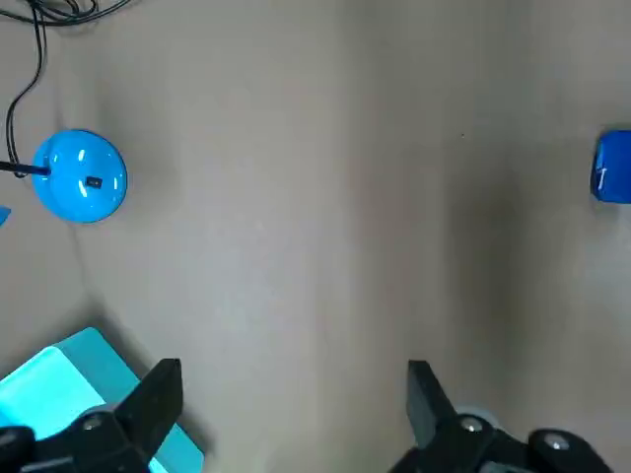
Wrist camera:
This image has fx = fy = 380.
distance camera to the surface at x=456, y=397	26.0 inches
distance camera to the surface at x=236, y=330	25.0 inches
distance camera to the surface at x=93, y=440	3.5 inches
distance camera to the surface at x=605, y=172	23.2 inches
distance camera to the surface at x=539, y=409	26.3 inches
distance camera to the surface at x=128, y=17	22.0 inches
